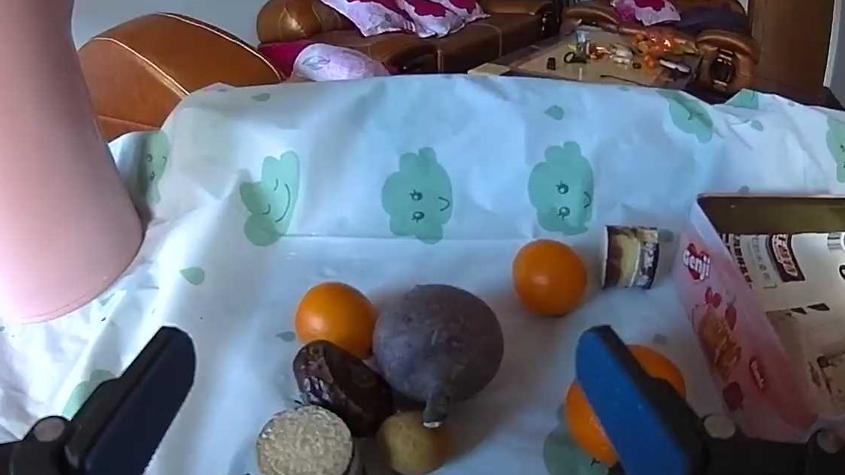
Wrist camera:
(1) If the pink kettle at pixel 37,209 rolls and bumps the dark purple fruit at pixel 436,341, does the dark purple fruit at pixel 436,341 get pushed right or left as the camera sees it?
Solution: right
(2) If the image were wrongly displayed as its mirror image, which way would one look from the dark purple fruit at pixel 436,341 to find the pink kettle at pixel 37,209, right or left?
Solution: right
(3) Ranking the objects by how close they appear to the image's bottom edge, closest first, does the pink kettle at pixel 37,209 rank above the dark purple fruit at pixel 436,341?
Solution: no
